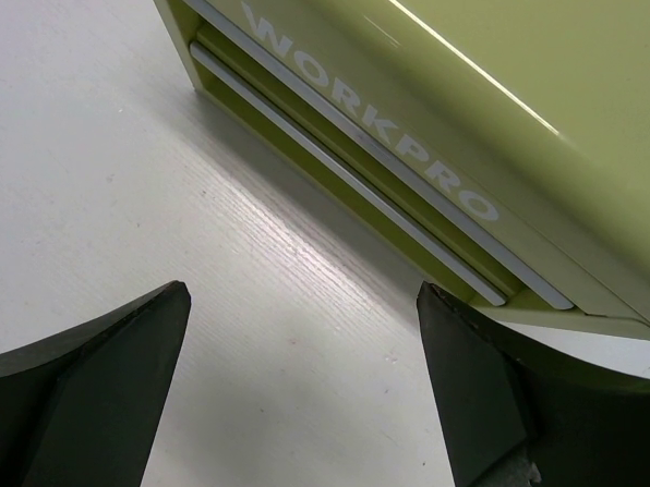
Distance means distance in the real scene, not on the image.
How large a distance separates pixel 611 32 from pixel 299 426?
28.2 cm

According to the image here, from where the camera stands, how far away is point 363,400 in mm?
310

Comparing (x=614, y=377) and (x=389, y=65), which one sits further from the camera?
(x=389, y=65)

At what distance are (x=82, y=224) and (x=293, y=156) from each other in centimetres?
16.3

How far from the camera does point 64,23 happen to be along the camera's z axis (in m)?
0.33

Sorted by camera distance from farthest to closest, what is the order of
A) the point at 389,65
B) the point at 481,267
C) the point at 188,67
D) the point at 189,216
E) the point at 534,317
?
1. the point at 189,216
2. the point at 188,67
3. the point at 481,267
4. the point at 534,317
5. the point at 389,65

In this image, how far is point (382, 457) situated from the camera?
12.04 inches

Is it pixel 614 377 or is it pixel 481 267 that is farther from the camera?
pixel 481 267

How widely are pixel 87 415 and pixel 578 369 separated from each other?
9.6 centimetres

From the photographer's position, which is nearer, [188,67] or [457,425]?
[457,425]

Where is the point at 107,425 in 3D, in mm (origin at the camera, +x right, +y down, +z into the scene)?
(-49, 41, 94)

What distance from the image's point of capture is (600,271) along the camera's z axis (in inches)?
5.71

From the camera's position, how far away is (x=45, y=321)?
29.9cm

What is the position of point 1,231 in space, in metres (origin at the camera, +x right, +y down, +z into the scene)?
(-0.235, -0.009, 0.304)

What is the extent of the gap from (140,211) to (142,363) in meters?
0.23

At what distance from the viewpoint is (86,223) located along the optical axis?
1.015 ft

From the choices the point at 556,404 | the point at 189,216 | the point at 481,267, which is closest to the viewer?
the point at 556,404

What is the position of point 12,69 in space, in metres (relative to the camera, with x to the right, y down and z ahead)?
(-0.237, -0.132, 0.319)

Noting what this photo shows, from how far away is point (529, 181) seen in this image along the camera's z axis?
0.13 meters

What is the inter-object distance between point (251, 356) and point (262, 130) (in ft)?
0.54

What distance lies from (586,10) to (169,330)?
160mm

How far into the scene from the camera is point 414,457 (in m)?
0.31

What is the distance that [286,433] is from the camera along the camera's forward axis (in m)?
0.30
